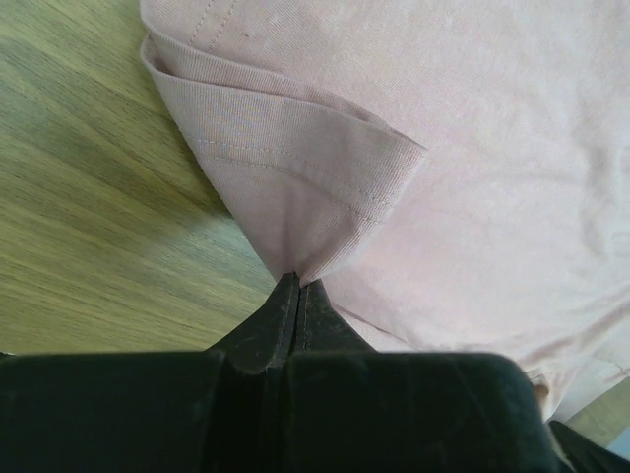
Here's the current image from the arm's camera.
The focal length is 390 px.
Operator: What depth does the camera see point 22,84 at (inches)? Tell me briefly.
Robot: 5 in or so.
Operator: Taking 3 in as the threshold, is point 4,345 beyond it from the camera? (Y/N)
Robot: Y.
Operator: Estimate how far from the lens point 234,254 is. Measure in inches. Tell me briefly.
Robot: Roughly 7 in.
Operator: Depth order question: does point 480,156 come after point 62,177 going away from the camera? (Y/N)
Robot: Y.
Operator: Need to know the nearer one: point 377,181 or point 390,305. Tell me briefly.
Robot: Point 377,181 is the nearer one.
